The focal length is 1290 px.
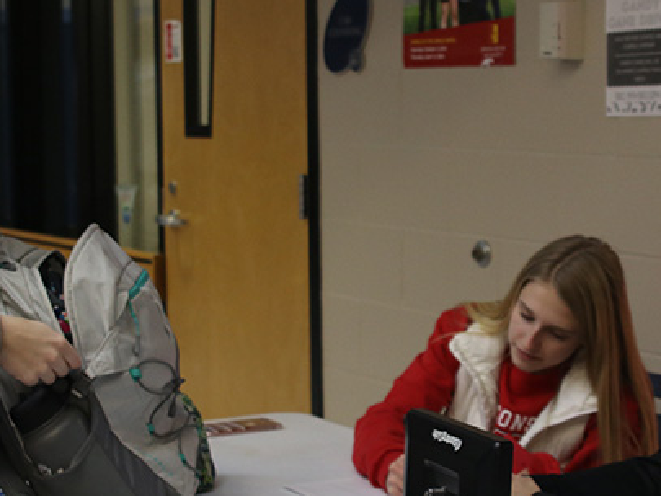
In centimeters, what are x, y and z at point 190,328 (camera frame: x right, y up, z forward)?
(-50, -29, 457)

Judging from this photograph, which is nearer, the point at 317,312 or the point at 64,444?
the point at 64,444

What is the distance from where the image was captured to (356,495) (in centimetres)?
204

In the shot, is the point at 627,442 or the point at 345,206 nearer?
the point at 627,442

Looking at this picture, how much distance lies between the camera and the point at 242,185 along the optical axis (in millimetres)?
4262

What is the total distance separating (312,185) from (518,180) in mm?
923

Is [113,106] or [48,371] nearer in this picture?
[48,371]

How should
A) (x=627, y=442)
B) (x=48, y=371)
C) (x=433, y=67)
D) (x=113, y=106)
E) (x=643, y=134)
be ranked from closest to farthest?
(x=48, y=371), (x=627, y=442), (x=643, y=134), (x=433, y=67), (x=113, y=106)

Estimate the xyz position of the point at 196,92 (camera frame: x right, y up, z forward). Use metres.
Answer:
(-0.47, 0.55, 4.56)

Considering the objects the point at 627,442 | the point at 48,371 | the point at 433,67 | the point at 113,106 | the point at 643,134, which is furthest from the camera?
the point at 113,106

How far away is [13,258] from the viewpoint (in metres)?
1.74

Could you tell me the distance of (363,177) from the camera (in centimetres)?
370

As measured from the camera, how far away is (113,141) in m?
5.35

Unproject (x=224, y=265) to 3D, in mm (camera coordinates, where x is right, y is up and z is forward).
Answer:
(-358, -59, 4369)

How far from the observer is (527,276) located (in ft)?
7.19

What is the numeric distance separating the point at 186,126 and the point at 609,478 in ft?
9.58

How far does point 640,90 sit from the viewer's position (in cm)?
277

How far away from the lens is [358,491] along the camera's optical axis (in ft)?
6.76

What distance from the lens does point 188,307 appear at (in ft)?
15.0

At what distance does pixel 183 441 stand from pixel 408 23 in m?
1.88

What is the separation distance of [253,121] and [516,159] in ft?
4.18

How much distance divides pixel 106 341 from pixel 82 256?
0.12 metres

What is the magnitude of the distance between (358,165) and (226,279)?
2.80 feet
